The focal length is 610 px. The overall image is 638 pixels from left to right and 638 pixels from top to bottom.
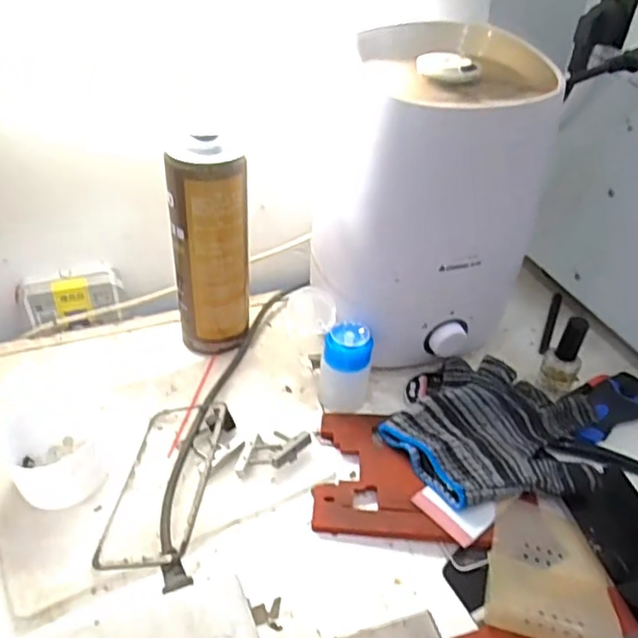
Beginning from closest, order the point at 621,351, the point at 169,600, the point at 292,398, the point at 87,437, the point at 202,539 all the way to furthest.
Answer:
the point at 169,600 < the point at 202,539 < the point at 87,437 < the point at 292,398 < the point at 621,351

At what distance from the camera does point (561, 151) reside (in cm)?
60.5

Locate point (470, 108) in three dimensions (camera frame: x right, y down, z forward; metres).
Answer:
(0.103, -0.144, 0.412)

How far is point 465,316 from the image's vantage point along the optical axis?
53.1 cm

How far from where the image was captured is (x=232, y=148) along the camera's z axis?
1.512 ft

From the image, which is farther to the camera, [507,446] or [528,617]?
[507,446]

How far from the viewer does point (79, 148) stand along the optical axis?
1.751ft

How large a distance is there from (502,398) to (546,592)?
5.99 inches

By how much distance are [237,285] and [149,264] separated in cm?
11.3

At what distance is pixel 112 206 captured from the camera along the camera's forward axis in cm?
56.8

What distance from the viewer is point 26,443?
0.459 meters

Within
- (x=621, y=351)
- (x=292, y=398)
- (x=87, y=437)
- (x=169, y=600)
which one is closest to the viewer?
(x=169, y=600)

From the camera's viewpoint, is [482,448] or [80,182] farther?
[80,182]

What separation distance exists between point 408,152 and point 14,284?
1.255 feet

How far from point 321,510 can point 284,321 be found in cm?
21.9

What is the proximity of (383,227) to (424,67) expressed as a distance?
0.124 metres

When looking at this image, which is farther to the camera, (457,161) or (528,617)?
(457,161)

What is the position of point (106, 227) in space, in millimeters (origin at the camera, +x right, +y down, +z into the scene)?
(-202, -87, 576)

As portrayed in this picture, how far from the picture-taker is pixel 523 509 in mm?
452

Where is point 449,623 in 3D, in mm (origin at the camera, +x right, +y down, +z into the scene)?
(85, 198, 394)

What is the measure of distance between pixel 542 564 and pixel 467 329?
202 millimetres

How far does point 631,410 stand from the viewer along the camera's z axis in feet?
1.770

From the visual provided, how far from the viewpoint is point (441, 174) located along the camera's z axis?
438 millimetres
